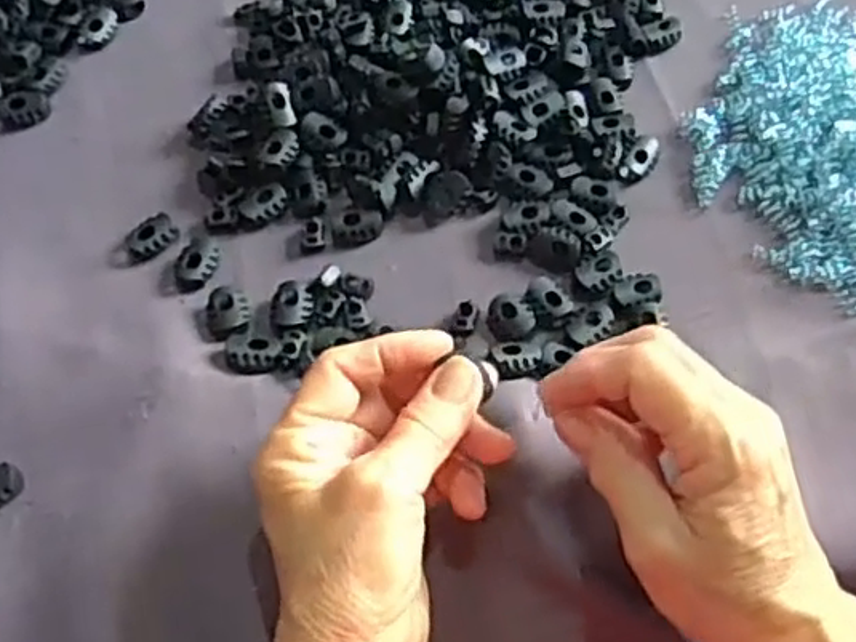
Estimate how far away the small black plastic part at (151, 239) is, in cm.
41.6
